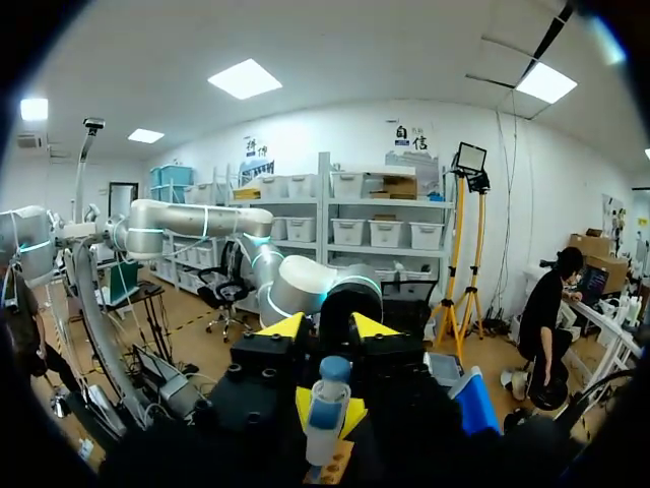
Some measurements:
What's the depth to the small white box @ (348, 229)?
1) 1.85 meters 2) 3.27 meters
1) 1.85 meters
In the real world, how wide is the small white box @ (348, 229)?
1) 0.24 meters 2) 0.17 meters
1) 0.24 meters
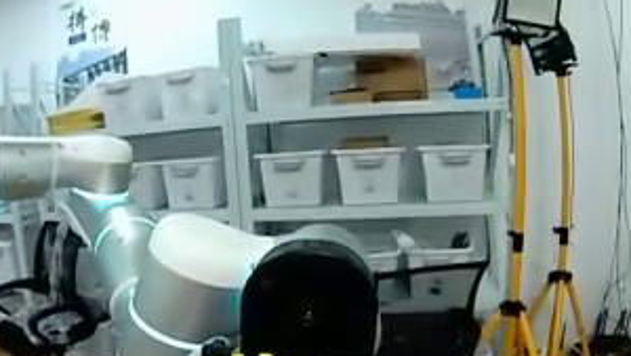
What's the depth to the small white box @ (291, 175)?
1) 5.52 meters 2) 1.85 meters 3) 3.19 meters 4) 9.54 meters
2) 1.85 meters
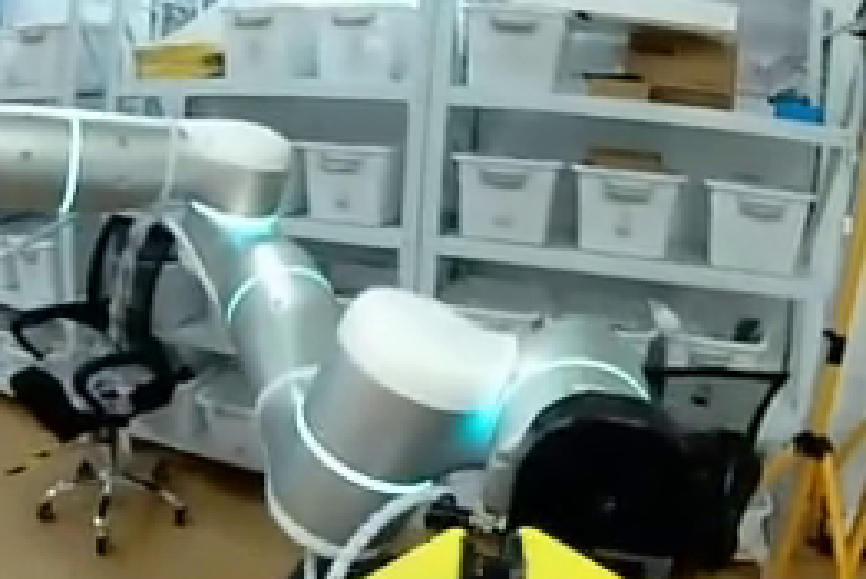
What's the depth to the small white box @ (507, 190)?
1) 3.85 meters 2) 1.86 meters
2) 1.86 meters
